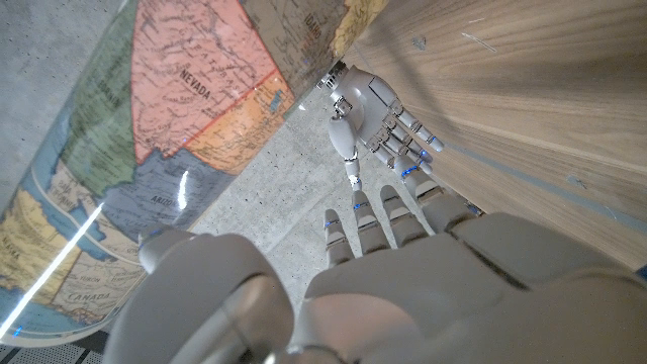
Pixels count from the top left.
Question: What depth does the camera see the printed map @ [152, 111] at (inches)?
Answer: 5.1 inches

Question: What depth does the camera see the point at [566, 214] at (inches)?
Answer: 11.5 inches

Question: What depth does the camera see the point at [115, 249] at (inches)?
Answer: 6.5 inches

